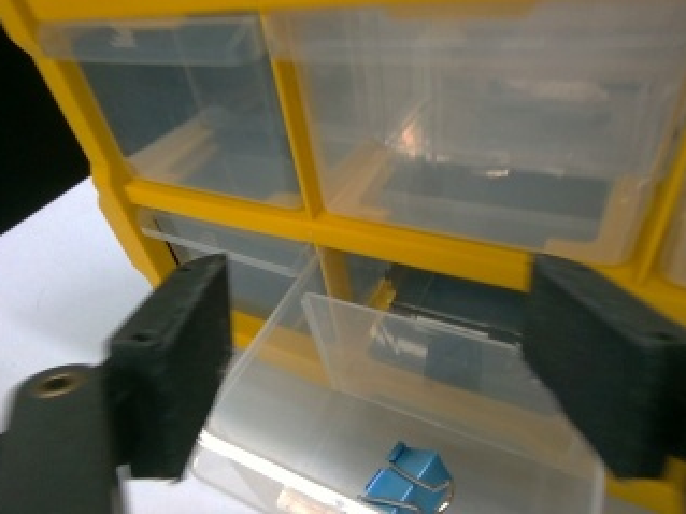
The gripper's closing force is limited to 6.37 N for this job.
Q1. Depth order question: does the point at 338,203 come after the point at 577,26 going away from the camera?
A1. yes

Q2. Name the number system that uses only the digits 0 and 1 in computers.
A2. Binary

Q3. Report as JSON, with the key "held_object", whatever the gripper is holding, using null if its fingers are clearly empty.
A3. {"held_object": null}

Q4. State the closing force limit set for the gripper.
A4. 6.37 N

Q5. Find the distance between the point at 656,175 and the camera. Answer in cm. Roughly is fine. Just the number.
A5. 13

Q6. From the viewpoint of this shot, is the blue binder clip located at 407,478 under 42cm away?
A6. yes

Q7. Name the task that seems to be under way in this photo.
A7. Sorting small items in storage drawers

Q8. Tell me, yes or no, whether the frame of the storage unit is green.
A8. No

